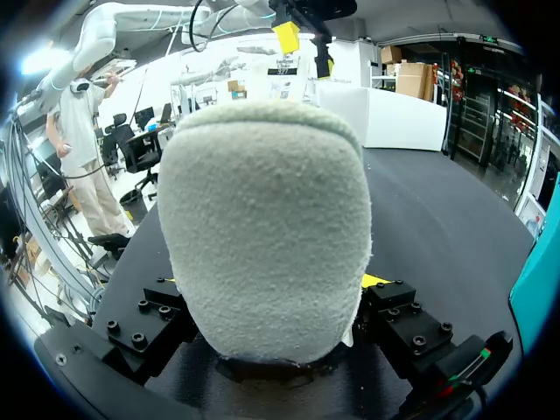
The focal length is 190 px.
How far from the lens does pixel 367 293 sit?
0.074 metres

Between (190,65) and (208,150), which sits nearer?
(208,150)

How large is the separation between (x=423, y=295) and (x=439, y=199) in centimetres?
17.9

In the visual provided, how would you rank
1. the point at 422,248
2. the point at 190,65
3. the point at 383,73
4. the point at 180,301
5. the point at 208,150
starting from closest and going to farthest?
the point at 208,150 → the point at 180,301 → the point at 422,248 → the point at 190,65 → the point at 383,73

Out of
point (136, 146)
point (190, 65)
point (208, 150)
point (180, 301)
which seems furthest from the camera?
point (136, 146)

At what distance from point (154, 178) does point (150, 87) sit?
2771 mm

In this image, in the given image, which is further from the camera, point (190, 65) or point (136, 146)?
point (136, 146)

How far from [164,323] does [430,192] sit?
33.3 centimetres

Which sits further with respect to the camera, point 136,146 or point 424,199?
point 136,146

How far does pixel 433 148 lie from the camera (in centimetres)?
39.2

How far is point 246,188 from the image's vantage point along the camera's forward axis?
0.042 meters

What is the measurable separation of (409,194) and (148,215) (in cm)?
37.2

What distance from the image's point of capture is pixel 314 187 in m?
0.043

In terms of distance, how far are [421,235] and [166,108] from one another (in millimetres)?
2296

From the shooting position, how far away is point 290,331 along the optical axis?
5.0 centimetres

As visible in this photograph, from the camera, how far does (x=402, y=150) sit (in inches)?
15.16

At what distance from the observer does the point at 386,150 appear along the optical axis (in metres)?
0.379

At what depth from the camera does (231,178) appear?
0.137 feet

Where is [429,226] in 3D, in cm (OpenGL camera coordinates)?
(16.9, -2.3, -16.2)

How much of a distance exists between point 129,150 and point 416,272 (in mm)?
2245

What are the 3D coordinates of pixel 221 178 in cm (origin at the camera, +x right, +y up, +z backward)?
(-1.4, 0.7, -4.2)

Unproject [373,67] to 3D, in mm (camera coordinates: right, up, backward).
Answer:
(2398, 3627, -3377)

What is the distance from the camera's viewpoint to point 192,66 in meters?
1.252
